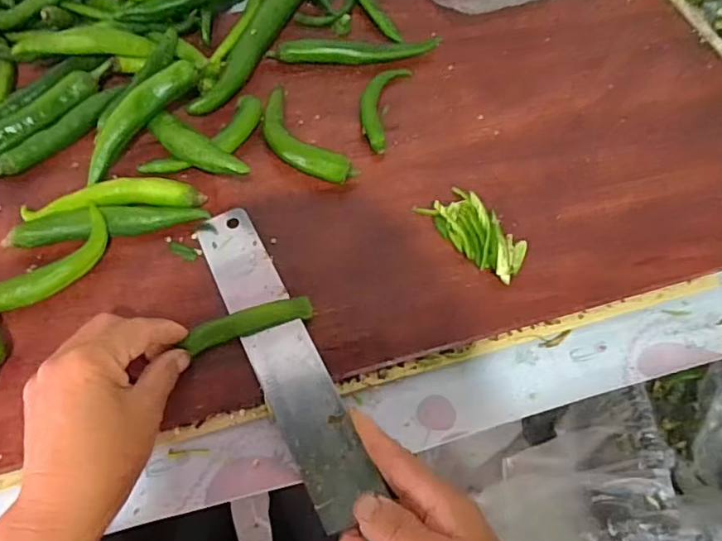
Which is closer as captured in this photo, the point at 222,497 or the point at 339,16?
the point at 222,497

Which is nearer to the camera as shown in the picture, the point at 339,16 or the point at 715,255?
the point at 715,255

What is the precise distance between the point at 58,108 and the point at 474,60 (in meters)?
0.360

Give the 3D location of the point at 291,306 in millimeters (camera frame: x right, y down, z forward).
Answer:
(-48, 24, 374)

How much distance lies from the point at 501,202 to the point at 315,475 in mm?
245

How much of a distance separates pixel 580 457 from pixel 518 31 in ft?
2.104

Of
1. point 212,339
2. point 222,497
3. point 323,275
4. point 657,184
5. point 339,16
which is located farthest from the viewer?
point 339,16

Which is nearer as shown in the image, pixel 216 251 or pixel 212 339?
pixel 212 339

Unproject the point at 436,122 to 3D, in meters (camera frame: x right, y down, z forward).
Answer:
(0.062, -0.124, 0.477)

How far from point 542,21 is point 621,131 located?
0.141 meters

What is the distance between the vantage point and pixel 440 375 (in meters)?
0.382

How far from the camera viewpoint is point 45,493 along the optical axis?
26.0 cm

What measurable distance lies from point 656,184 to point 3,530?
19.19 inches

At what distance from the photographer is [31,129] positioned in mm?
421

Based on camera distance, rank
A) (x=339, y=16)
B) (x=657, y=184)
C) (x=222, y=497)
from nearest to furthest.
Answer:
(x=222, y=497), (x=657, y=184), (x=339, y=16)

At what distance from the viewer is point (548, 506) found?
89.1cm

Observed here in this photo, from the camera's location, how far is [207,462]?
1.117ft

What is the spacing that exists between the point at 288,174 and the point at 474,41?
223 mm

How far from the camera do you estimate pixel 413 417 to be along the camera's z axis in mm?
365

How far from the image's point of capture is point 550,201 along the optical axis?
44.3cm

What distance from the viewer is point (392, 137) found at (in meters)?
0.463

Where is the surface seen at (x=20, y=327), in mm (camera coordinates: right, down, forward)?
(-233, 39, 362)

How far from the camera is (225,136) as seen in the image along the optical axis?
0.434 meters
